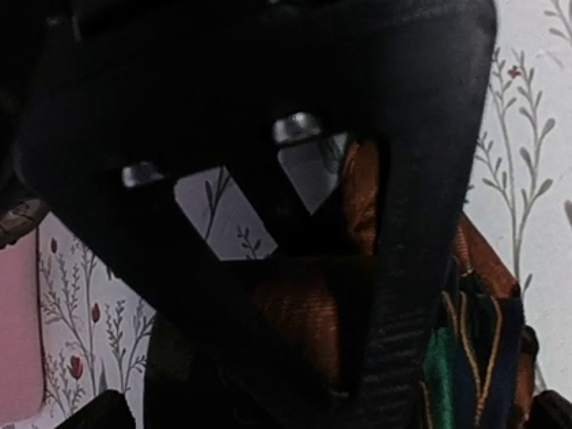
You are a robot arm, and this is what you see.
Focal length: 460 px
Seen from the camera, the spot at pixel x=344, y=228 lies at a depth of 0.13 m.
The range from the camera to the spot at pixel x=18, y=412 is 0.18 m.
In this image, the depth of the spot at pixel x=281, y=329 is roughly 0.09 m.
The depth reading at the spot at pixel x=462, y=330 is 0.08 m.
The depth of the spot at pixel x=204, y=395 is 0.09 m.
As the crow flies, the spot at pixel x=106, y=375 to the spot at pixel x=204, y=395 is 0.12 m.
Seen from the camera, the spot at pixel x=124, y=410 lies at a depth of 0.10 m.
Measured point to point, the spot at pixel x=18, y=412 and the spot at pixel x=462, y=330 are 0.21 m apart.
